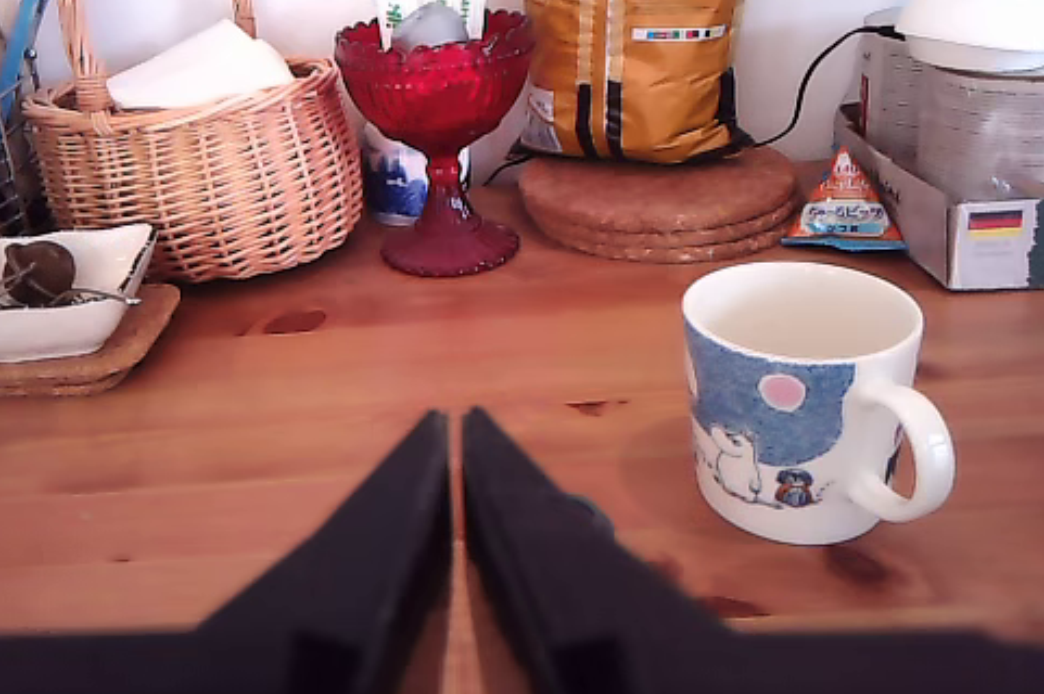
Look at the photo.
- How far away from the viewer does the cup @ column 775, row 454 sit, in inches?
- Approx. 14.0 in.
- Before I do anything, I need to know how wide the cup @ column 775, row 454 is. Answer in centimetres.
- Approx. 7.8 cm.
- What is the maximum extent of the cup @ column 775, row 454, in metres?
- Approx. 0.110 m.
